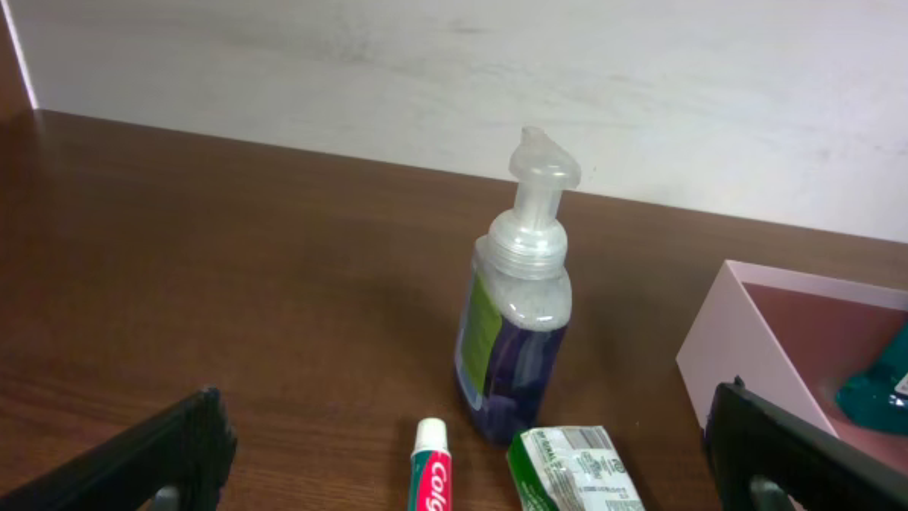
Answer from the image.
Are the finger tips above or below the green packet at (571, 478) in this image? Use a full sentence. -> In the image, the finger tips are above the green packet at (571, 478).
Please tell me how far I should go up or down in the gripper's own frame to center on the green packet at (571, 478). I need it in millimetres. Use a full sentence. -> According to the wrist camera, the green packet at (571, 478) sits relative to the claw's center line at 135 millimeters down.
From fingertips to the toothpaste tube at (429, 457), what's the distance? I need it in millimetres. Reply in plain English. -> Distance from the fingertips to the toothpaste tube at (429, 457): 174 millimeters.
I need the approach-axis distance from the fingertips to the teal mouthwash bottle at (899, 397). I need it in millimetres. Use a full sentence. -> To be level with the teal mouthwash bottle at (899, 397), the gripper must still advance 173 millimeters.
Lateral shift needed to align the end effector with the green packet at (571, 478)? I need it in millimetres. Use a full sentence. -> Seen from the wrist camera, the green packet at (571, 478) is offset from the fingertips by 48 millimeters to the right.
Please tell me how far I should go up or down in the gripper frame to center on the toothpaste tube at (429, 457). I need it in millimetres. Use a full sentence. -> The up/down move of the end effector in its own frame that lines it up with the toothpaste tube at (429, 457) is 137 millimeters down.
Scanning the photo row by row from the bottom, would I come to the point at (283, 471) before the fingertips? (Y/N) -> Y.
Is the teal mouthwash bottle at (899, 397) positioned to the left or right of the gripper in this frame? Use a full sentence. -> The teal mouthwash bottle at (899, 397) lies to the gripper's right.
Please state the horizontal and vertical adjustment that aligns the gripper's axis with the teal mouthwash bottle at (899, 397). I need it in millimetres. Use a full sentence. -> The in-plane displacement from the gripper axis to the teal mouthwash bottle at (899, 397) amounts to 282 millimeters to the right and 164 millimeters down.
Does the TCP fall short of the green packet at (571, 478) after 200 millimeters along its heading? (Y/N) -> N
